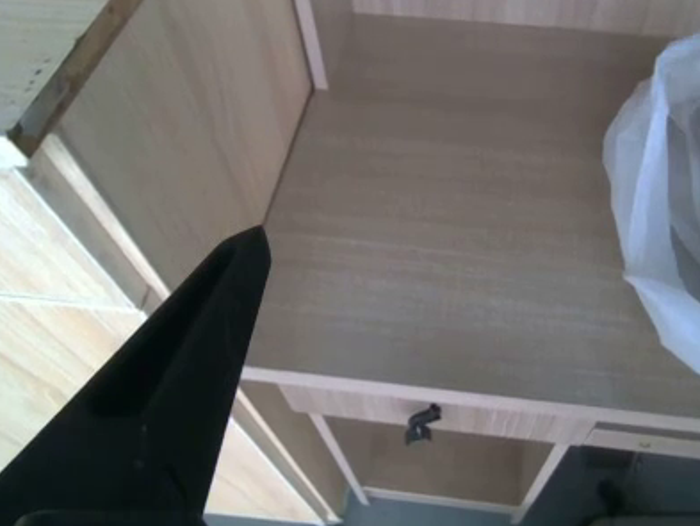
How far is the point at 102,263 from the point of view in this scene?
35.2 centimetres

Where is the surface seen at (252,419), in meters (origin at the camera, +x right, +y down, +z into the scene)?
(-0.092, 0.151, 0.590)

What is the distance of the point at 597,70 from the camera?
632 millimetres

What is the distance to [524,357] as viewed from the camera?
45.1 centimetres

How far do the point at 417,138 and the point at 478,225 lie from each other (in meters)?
0.124

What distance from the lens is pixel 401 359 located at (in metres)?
0.463

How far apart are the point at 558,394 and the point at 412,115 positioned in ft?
1.074

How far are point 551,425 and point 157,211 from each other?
14.32 inches

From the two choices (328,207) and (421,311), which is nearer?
(421,311)

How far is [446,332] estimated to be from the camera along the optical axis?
0.472m

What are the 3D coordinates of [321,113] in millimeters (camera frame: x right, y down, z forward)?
(-28, -155, 632)

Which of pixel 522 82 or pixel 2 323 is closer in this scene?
pixel 2 323

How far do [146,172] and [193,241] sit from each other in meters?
0.075

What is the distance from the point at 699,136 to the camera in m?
0.552

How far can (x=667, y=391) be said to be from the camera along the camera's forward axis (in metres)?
0.421

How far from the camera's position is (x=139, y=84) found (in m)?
0.349

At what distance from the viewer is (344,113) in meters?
0.629

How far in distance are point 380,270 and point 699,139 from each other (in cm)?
34.5

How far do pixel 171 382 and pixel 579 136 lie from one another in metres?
0.570

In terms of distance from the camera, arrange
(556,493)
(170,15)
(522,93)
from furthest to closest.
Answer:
(556,493) → (522,93) → (170,15)

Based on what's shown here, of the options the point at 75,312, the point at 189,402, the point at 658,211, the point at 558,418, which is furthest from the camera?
the point at 558,418

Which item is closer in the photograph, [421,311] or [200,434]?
[200,434]

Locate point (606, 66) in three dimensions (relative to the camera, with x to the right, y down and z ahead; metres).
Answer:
(0.285, -0.219, 0.635)
